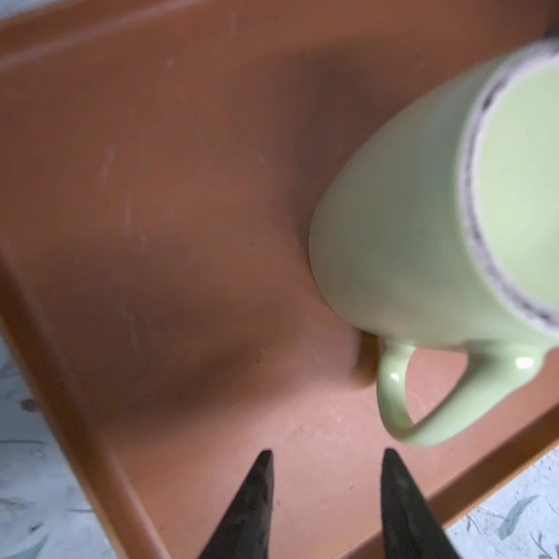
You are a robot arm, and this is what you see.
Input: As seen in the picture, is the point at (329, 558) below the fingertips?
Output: Yes.
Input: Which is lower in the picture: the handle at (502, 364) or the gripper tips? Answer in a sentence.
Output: The gripper tips are lower in the picture.
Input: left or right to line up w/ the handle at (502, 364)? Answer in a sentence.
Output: In the photo, the handle at (502, 364) is found to the right of the gripper.
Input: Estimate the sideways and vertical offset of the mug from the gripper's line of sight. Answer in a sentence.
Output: Aiming the tool tip at the mug without moving forward requires 3.5 centimeters to the right and 6.7 centimeters up.
